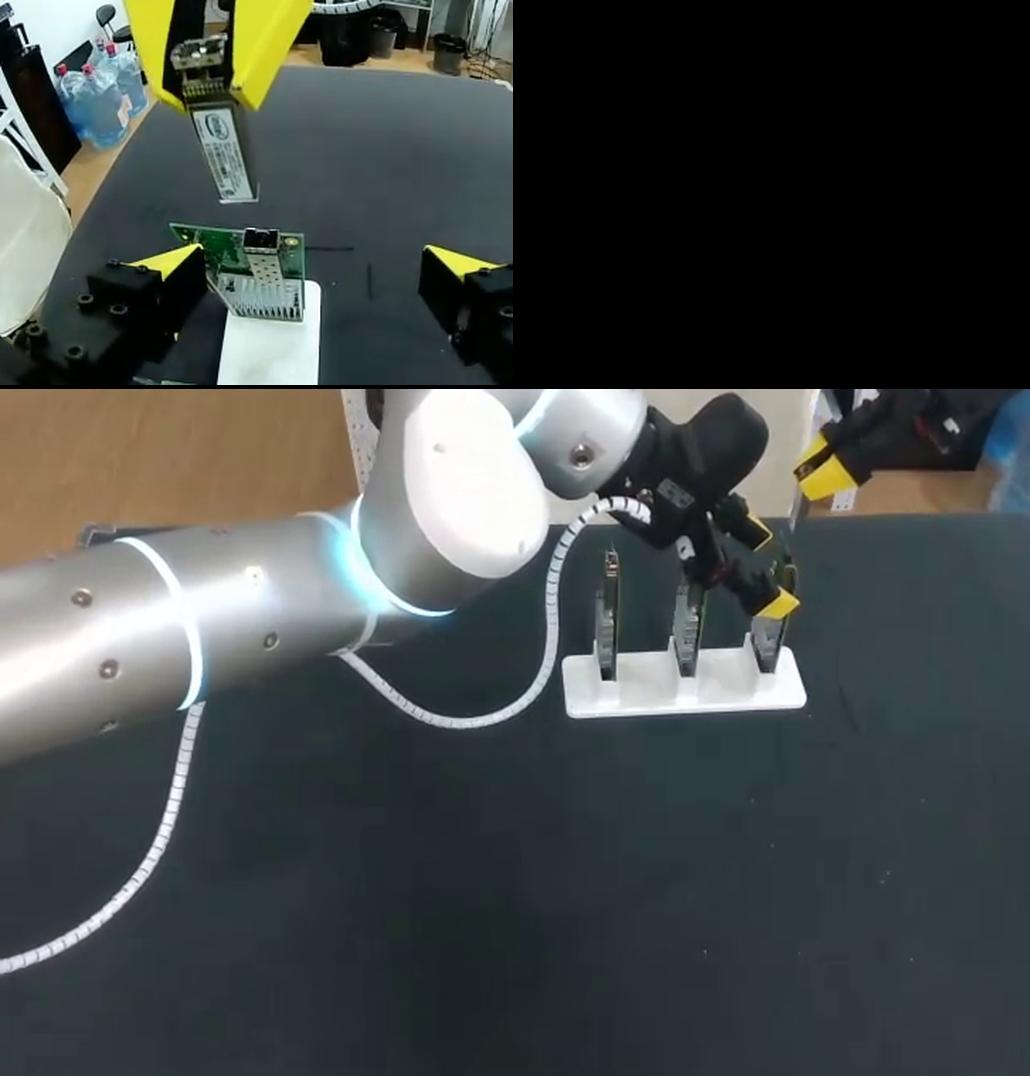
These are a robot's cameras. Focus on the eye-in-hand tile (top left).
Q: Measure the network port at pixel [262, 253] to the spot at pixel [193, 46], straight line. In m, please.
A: 0.098 meters.
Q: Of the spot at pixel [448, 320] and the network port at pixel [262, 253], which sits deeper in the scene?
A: The network port at pixel [262, 253].
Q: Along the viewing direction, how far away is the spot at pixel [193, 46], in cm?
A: 6.7 centimeters.
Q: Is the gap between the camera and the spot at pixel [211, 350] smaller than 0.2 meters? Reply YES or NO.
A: NO.
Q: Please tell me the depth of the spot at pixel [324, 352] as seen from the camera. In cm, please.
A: 22.6 centimeters.
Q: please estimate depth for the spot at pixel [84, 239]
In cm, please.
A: 32.5 centimeters.
